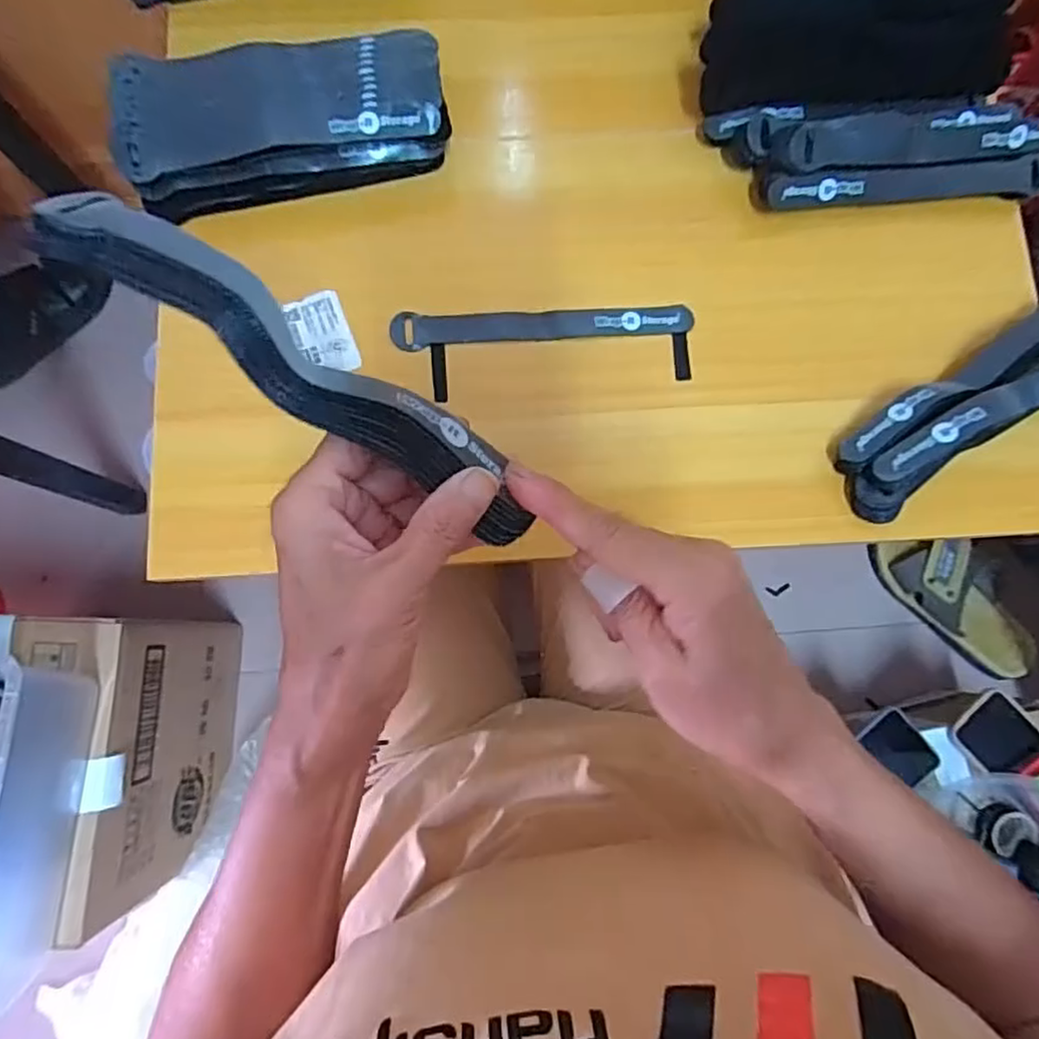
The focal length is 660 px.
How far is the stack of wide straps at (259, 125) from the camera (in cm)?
43.3
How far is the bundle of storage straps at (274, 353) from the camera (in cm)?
22.9
